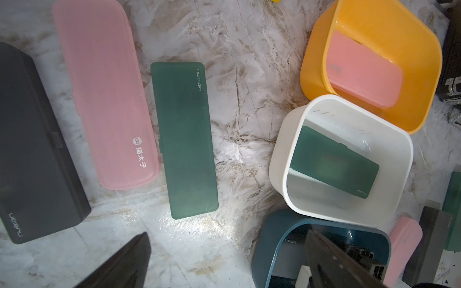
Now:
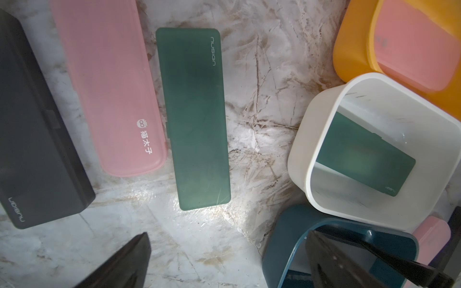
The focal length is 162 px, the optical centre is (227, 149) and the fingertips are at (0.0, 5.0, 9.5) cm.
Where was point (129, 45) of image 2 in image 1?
[127, 75]
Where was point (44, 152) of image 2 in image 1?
[47, 169]
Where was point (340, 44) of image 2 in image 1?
[303, 72]
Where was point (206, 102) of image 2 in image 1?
[194, 121]
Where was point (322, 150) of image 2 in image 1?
[294, 158]
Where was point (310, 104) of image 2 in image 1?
[284, 120]
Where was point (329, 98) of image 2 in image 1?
[297, 115]
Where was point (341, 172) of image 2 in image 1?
[316, 178]
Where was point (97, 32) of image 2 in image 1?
[100, 66]
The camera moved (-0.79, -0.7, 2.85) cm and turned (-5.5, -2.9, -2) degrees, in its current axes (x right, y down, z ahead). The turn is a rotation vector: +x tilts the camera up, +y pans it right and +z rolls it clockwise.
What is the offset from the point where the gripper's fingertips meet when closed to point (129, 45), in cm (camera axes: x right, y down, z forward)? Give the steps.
In image 1: (127, 75)
Lens distortion: small
Corrected for the turn = (127, 75) rotated by (5.5, 2.9, 2) degrees = (136, 54)
Disparity in y = 54 - 45 = 9 px, too small to triangulate
Estimated depth: about 16.8 cm
Right of the camera: about -10.2 cm
Down from the camera: about -10.2 cm
Offset = (right, down, depth) - fingertips = (-10.2, -10.2, 16.8) - (0.0, 5.0, 9.5) = (-10.2, -15.2, 7.3) cm
Would closing now pinch that exact spot? no
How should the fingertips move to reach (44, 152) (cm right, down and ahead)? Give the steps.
In image 1: (47, 169)
Lens distortion: small
Corrected for the turn = (47, 169) rotated by (5.5, 2.9, 2) degrees = (65, 147)
Disparity in x = 65 - 44 = 21 px
Pixels from centre = 65 - 227 = -162 px
Depth = (focal length * move right - pixels from centre * move ahead) / disparity = (162 * (-0.79) - (-162) * 2.85) / 21 = (-127.98 - (-461.7)) / 21 = 333.72 / 21 = 15.9 cm
Right of the camera = (x - centre x) * depth / focal length = (44 - 227) * 15.9 / 162 = -18.0 cm
Down from the camera = (y - centre y) * depth / focal length = (152 - 149) * 15.9 / 162 = 0.3 cm
Offset = (right, down, depth) - fingertips = (-18.0, 0.3, 15.9) - (0.0, 5.0, 9.5) = (-18.0, -4.7, 6.4) cm
Would closing now pinch that exact spot? no
